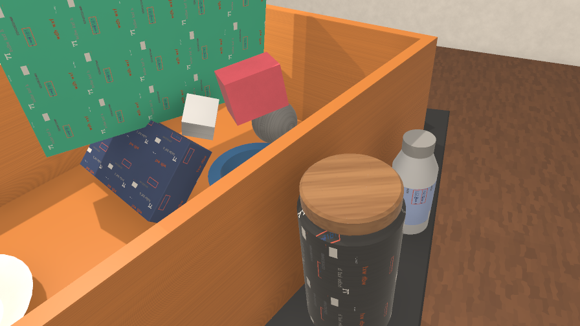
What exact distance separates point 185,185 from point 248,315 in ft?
0.589

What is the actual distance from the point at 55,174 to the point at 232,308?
1.284ft

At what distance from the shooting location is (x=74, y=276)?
411mm

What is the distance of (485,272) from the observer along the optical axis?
4.598ft

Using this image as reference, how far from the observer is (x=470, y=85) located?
8.058 ft

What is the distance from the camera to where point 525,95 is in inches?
90.75

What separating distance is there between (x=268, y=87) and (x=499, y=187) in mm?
1628

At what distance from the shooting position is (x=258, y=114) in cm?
44.0

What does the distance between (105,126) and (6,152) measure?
0.529 feet

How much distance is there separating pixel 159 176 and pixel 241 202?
0.209 meters

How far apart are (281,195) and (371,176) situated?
7.0 cm

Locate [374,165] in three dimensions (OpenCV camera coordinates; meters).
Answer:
(0.061, 0.002, 0.277)

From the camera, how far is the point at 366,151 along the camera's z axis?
37.8 centimetres

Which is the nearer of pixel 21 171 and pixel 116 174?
pixel 116 174

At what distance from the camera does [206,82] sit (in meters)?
0.482

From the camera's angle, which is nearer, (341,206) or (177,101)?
(341,206)

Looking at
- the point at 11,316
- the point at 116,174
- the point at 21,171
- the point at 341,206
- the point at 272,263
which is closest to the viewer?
the point at 341,206

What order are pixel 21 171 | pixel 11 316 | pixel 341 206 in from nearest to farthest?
pixel 341 206, pixel 11 316, pixel 21 171

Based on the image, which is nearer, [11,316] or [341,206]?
[341,206]

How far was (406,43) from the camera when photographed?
419 millimetres

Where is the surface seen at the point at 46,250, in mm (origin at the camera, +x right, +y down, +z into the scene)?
(-279, 100, 443)

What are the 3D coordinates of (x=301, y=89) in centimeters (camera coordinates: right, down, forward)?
(1.7, -10.9, 57.2)

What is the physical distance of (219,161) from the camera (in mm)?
467
